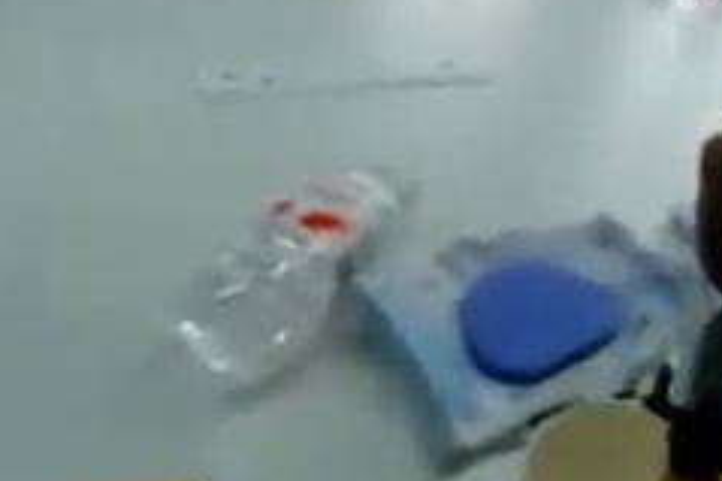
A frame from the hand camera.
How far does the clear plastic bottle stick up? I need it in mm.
56 mm
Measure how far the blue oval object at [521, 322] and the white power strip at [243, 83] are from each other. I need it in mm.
337 mm
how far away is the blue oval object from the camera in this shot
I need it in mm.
352 mm
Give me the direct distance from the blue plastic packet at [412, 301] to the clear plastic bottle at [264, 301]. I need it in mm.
89 mm
